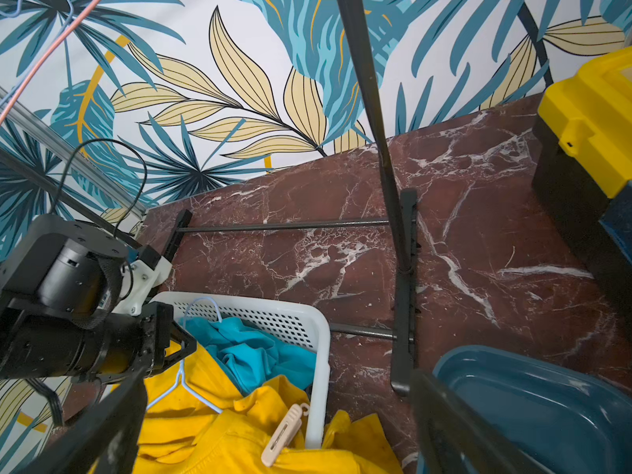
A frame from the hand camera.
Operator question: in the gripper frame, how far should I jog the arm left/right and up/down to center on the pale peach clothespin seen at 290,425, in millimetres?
12 millimetres right and 196 millimetres down
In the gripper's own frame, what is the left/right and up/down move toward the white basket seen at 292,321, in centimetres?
2.0 centimetres right and 18.0 centimetres down
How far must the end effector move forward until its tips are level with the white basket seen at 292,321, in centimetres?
approximately 21.8 centimetres
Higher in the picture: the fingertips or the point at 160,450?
the fingertips
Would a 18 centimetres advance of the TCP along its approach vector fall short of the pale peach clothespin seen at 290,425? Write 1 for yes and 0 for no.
0
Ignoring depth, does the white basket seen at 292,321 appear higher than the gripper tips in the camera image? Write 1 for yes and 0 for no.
1
